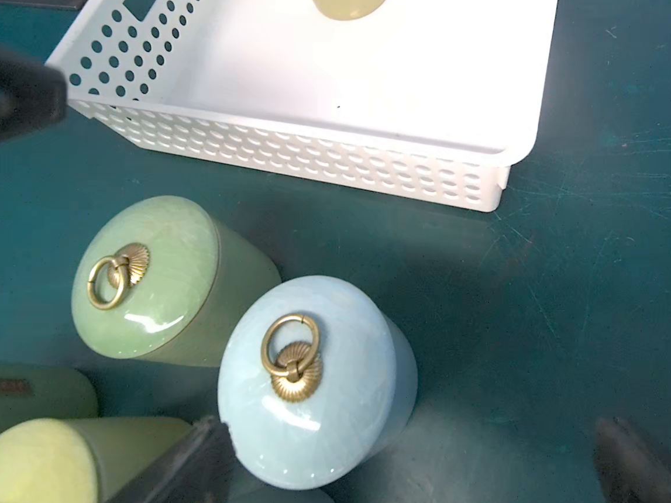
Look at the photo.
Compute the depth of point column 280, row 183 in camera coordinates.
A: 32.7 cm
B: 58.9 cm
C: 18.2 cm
A
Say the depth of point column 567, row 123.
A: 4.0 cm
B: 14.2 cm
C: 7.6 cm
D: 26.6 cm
D
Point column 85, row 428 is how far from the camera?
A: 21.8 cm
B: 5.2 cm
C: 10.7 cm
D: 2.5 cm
A
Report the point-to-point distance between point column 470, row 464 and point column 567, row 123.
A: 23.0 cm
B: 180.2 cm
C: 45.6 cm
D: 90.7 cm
A
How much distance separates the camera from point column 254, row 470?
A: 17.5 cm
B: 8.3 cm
A
